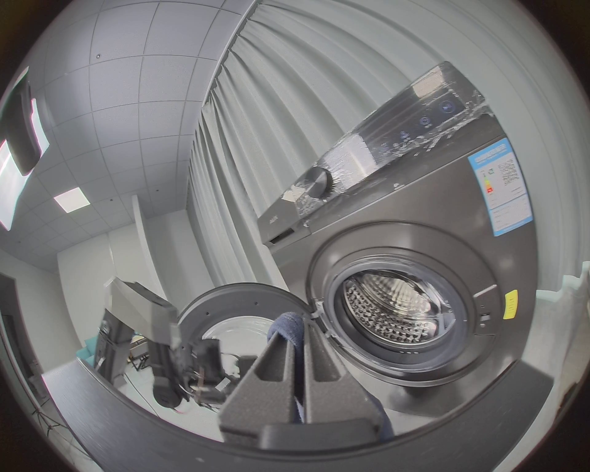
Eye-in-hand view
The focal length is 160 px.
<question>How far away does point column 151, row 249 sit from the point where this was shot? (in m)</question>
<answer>around 3.036 m</answer>
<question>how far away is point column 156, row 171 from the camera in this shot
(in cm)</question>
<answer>around 221.4 cm</answer>
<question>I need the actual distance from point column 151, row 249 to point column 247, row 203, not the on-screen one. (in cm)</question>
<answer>around 351.6 cm</answer>
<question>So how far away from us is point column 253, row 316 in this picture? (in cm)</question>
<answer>around 37.6 cm</answer>
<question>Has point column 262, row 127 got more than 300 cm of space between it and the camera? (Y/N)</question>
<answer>N</answer>
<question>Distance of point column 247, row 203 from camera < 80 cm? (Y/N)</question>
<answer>N</answer>
